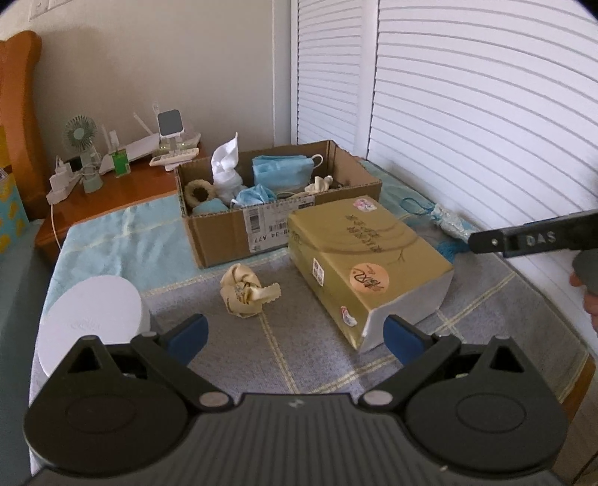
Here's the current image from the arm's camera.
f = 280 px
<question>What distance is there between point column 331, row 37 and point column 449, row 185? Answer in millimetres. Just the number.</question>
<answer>508</answer>
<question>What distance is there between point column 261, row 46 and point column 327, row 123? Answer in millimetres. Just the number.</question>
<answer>395</answer>
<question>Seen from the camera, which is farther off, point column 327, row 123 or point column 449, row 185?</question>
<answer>point column 327, row 123</answer>
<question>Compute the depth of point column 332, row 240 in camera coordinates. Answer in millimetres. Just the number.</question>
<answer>228</answer>
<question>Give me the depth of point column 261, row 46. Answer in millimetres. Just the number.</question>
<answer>754</answer>
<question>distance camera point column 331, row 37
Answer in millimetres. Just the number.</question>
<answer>559</answer>
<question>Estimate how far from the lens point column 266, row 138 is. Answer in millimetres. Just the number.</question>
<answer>982</answer>
